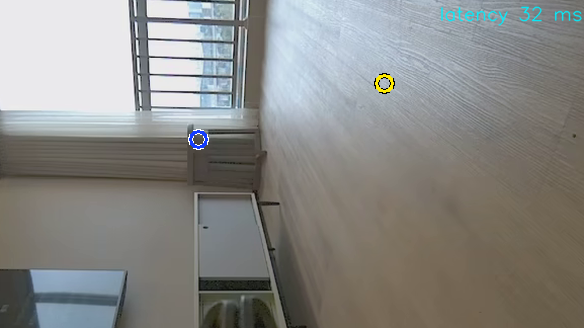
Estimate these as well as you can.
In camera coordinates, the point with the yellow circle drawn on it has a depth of 1.4 m.
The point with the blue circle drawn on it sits 3.6 m from the camera.
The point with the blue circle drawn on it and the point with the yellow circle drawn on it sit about 2.4 m from each other.
